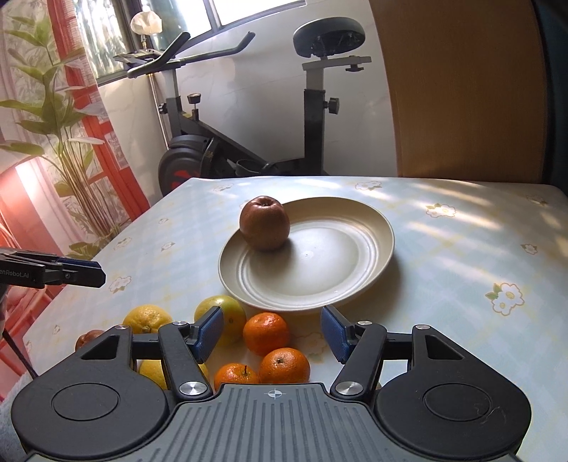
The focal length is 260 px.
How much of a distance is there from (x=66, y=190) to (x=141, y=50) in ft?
2.369

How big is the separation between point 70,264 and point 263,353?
7.43 inches

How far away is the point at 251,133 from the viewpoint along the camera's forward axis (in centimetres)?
117.6

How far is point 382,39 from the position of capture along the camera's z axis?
0.298 m

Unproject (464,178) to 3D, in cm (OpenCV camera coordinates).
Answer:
(35.2, -12.9, 38.2)

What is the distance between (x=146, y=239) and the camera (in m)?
0.466

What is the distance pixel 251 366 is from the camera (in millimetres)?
212

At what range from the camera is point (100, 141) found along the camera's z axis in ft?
2.344

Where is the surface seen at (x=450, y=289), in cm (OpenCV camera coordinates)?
(17.0, 3.8, 21.1)

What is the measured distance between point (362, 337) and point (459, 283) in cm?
19.4

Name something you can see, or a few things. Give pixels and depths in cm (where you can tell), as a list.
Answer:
- yellow-green citrus [227, 314]
- yellow lemon [147, 318]: 21.1 cm
- brown-red apple [264, 222]: 30.0 cm
- cream plate [329, 259]: 28.8 cm
- plant [64, 117]: 56.8 cm

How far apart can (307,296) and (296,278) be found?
3.1 centimetres

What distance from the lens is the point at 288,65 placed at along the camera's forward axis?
0.895 m

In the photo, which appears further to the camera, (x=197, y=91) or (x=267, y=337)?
(x=197, y=91)

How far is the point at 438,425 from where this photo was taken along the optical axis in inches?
1.48

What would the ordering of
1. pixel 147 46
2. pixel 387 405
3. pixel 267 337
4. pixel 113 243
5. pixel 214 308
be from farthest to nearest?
1. pixel 147 46
2. pixel 113 243
3. pixel 267 337
4. pixel 214 308
5. pixel 387 405

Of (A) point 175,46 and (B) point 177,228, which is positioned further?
(A) point 175,46

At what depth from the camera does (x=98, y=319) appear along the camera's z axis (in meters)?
0.312
